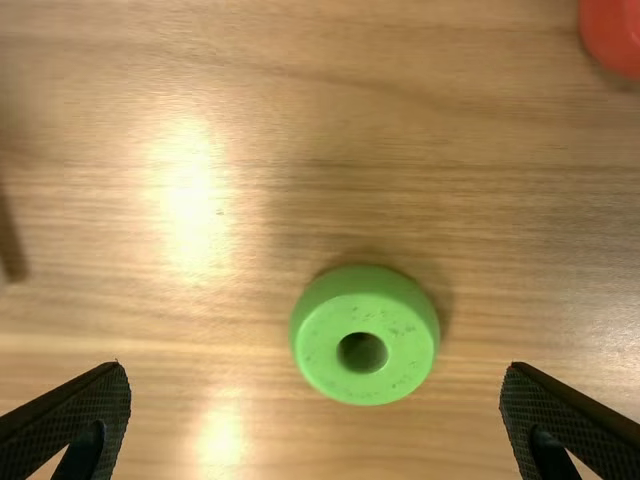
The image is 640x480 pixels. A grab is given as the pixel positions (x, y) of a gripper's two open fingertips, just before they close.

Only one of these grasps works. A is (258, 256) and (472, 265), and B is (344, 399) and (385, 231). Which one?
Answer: B

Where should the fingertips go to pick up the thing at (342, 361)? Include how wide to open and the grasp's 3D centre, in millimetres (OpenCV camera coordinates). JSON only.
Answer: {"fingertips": [[266, 322], [466, 324]], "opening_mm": 74, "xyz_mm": [19, 31, 145]}

